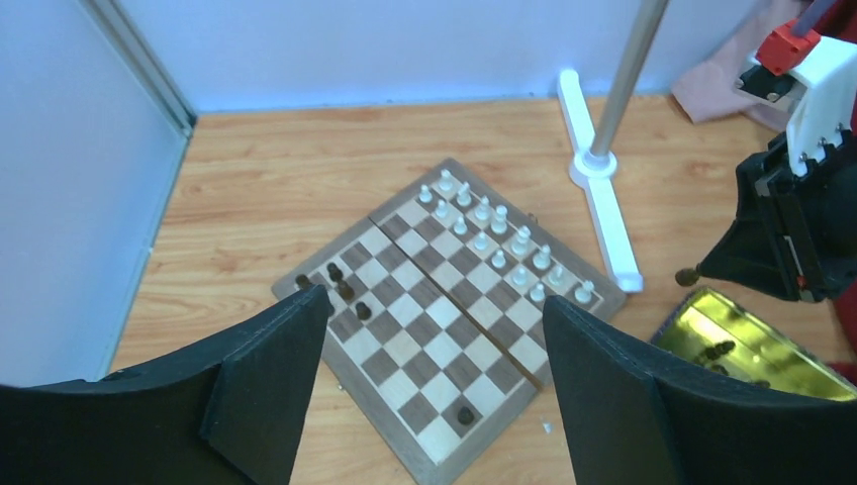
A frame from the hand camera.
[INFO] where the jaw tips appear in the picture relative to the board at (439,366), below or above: Above.
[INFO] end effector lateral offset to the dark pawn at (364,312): 8 centimetres left.
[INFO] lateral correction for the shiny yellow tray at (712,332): Right.
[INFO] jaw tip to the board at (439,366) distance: 32 centimetres.
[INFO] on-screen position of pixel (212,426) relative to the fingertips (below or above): Below.
